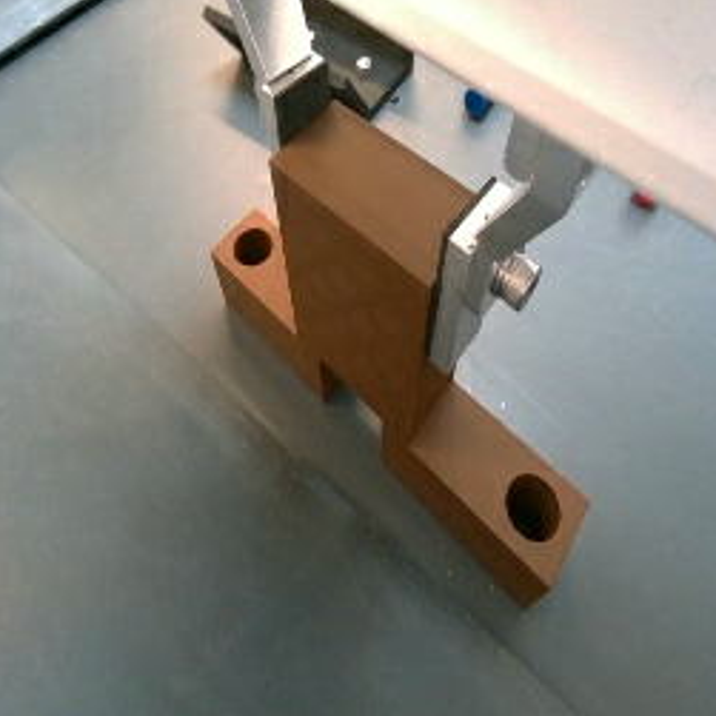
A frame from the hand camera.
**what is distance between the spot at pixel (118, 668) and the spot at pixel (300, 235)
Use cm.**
13.9

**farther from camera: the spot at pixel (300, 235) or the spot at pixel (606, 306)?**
spot at pixel (606, 306)

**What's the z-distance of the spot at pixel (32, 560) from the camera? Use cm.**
17.8

